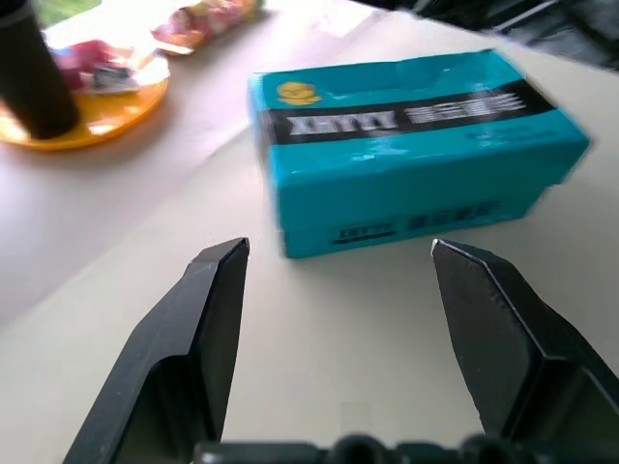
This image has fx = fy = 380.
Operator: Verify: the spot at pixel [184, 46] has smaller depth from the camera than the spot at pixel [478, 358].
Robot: No
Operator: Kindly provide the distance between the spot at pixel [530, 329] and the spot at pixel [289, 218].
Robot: Approx. 6.9 inches
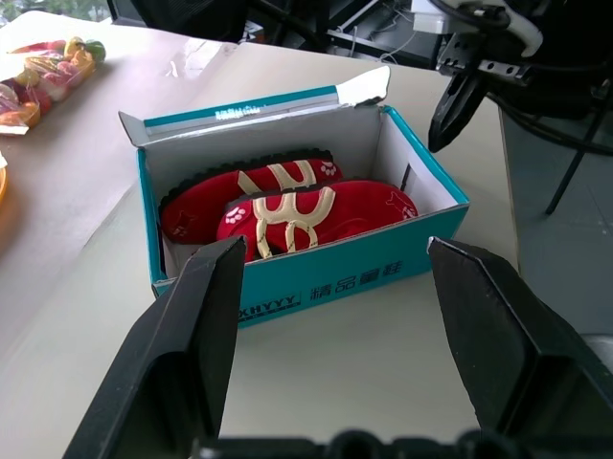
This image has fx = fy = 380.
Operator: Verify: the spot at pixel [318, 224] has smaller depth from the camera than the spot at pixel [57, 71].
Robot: Yes
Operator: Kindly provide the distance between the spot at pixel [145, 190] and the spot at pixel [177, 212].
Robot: Approx. 1.1 inches
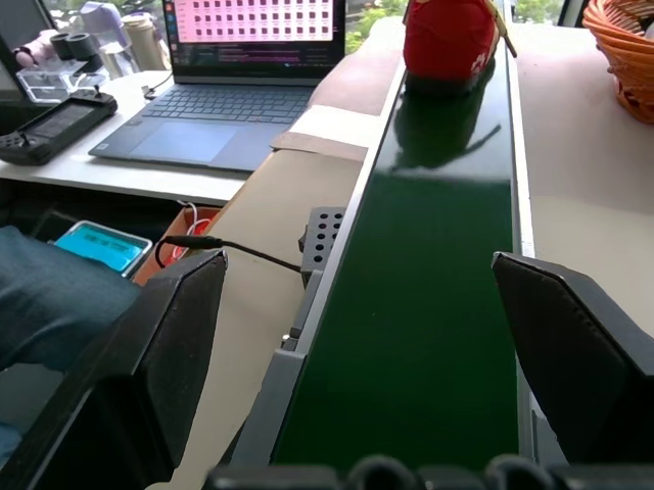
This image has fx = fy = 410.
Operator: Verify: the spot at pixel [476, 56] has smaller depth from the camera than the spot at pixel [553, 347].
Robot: No
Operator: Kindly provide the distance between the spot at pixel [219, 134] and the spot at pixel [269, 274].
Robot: Approx. 15.8 inches
